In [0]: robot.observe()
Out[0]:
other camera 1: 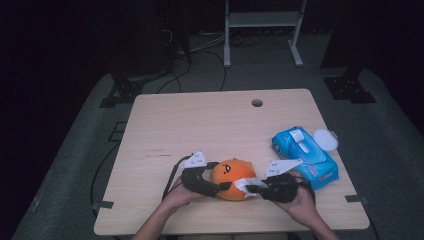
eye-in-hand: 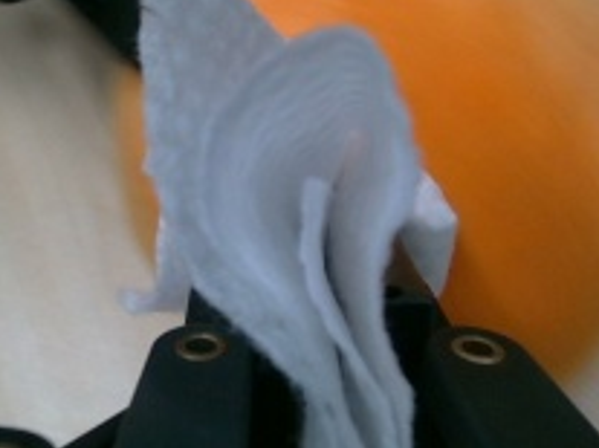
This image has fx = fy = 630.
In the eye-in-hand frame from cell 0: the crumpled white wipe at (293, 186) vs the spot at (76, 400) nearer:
The crumpled white wipe at (293, 186)
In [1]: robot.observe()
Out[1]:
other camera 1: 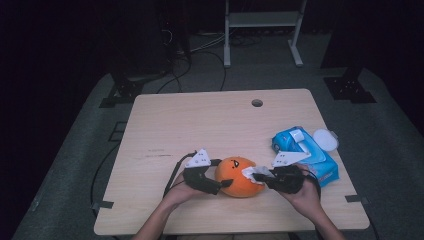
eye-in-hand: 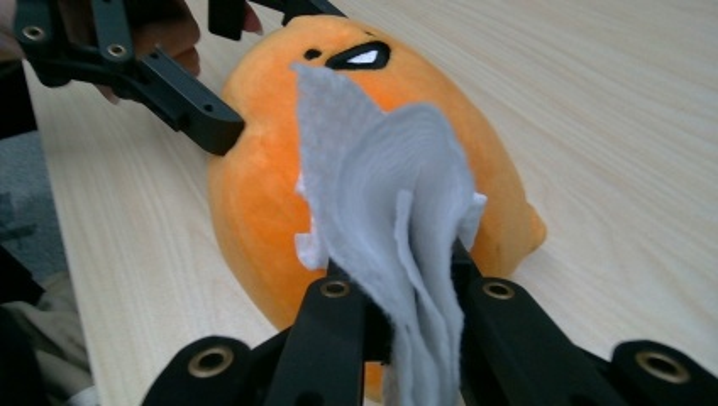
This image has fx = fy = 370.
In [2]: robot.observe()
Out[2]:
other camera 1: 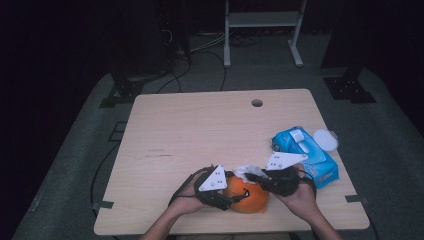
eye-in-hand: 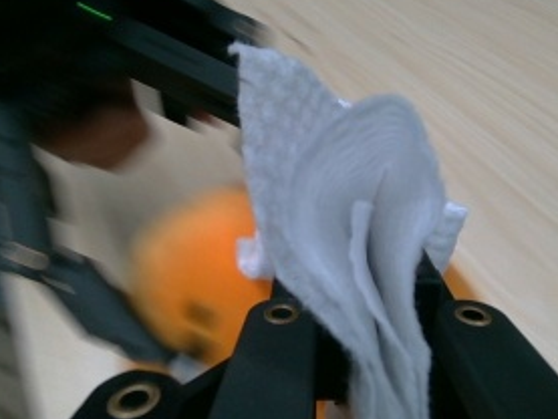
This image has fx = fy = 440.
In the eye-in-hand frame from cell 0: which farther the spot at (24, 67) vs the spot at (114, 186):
The spot at (24, 67)
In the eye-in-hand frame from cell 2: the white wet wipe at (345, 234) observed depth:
78 mm
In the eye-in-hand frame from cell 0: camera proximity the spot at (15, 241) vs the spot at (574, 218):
The spot at (574, 218)
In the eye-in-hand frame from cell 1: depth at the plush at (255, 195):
97 mm
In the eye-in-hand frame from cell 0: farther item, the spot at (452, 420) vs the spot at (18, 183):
The spot at (18, 183)
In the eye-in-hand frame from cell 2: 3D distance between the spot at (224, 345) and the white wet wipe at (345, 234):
44 mm
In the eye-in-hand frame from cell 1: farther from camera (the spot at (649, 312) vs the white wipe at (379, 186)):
The spot at (649, 312)
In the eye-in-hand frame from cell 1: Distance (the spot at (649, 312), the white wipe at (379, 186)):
164 mm
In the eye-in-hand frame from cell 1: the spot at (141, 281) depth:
203 mm
